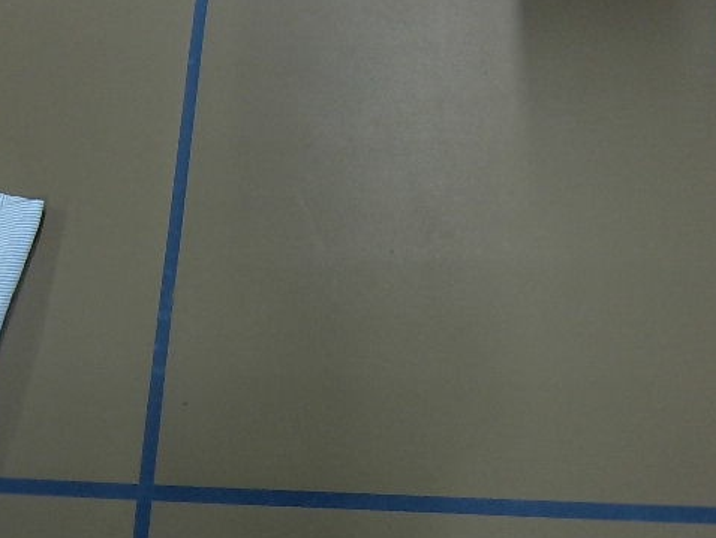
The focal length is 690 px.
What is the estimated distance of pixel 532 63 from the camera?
0.52 metres

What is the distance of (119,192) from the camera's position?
50.0 centimetres

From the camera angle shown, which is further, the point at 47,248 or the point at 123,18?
the point at 123,18

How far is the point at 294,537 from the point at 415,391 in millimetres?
119

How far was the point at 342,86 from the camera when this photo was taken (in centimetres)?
51.7

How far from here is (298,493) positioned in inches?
17.37

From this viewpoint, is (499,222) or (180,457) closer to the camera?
(180,457)

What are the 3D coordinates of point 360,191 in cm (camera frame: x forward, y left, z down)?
(49.5, -0.2, -5.6)

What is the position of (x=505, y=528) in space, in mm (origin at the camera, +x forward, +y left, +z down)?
(433, -90, 159)

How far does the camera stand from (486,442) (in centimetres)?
44.7

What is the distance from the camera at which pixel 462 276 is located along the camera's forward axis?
1.562 ft

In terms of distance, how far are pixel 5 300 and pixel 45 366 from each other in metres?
0.05

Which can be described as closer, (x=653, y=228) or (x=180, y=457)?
(x=180, y=457)

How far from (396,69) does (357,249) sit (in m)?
0.14

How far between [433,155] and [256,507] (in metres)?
0.27

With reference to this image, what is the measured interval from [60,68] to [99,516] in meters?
0.34

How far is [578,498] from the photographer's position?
43.7 cm

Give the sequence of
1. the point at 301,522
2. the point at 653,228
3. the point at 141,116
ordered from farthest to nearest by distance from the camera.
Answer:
the point at 141,116 → the point at 653,228 → the point at 301,522

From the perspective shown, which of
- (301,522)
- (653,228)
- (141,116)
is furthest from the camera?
(141,116)

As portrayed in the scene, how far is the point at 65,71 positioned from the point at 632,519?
1.673 feet

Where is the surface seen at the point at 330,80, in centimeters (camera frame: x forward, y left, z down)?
(51.9, 2.1, -14.2)

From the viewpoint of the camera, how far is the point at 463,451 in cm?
44.6

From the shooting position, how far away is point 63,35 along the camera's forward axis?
53.6cm
